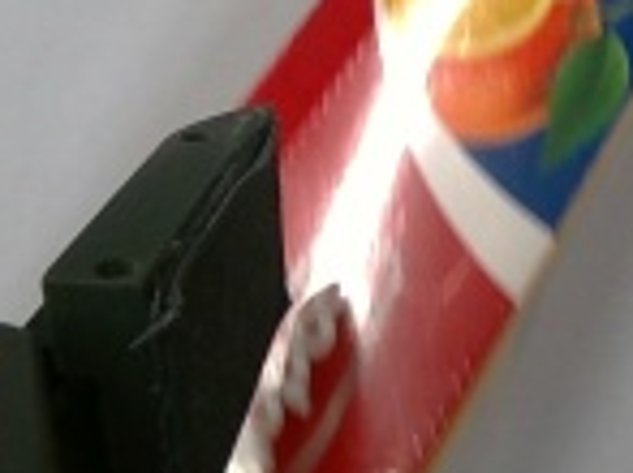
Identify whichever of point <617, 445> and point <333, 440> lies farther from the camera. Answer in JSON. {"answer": "point <617, 445>"}
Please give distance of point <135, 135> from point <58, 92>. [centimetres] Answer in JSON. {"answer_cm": 2.2}
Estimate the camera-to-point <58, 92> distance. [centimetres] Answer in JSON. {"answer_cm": 23.9}
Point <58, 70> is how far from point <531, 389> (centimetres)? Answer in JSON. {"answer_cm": 13.9}
